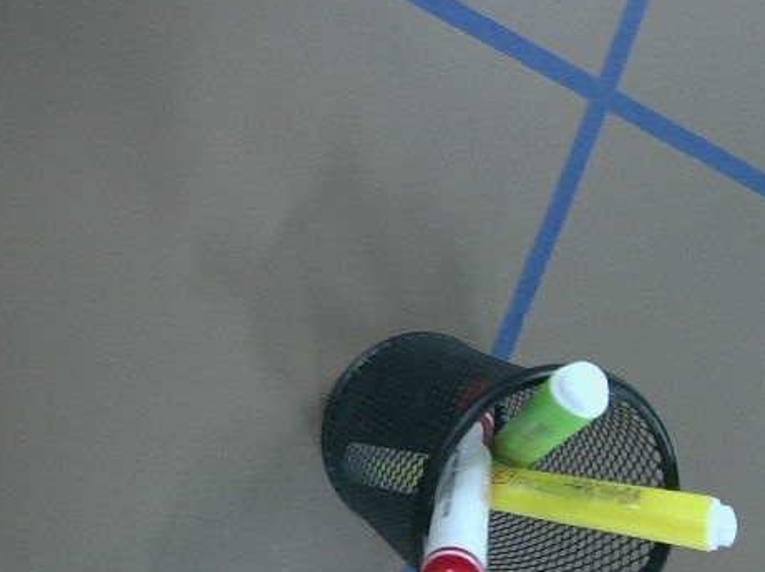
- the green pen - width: 1.6 cm.
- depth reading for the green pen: 22.4 cm.
